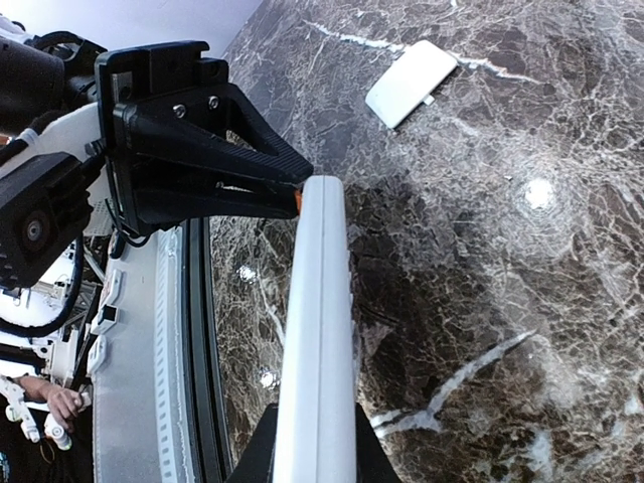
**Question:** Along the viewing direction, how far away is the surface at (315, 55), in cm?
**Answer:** 25.7 cm

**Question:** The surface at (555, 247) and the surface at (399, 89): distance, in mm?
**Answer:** 112 mm

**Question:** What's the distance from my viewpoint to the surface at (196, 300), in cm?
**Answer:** 27.6 cm

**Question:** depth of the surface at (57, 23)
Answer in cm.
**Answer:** 42.5 cm

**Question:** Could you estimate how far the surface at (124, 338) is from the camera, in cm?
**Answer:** 43.5 cm

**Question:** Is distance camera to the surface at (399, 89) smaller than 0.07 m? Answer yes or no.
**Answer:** no

